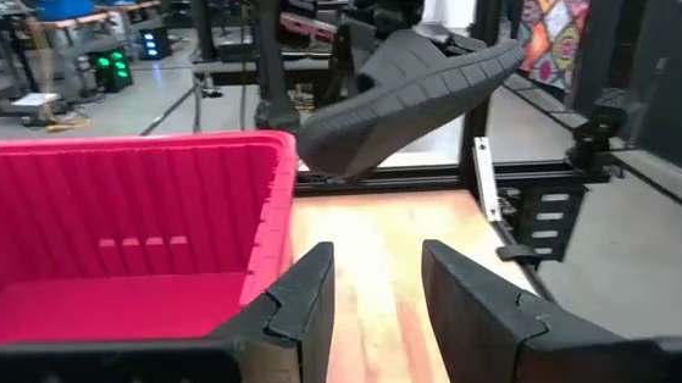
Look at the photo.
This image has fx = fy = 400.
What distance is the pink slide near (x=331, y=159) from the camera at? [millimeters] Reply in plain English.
I don't see the pink slide anywhere in the frame.
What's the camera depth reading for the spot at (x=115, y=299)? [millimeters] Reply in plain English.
Seen from the camera, the spot at (x=115, y=299) lies at a depth of 506 mm.
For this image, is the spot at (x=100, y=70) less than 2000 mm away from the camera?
no
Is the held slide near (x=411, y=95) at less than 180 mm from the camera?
no
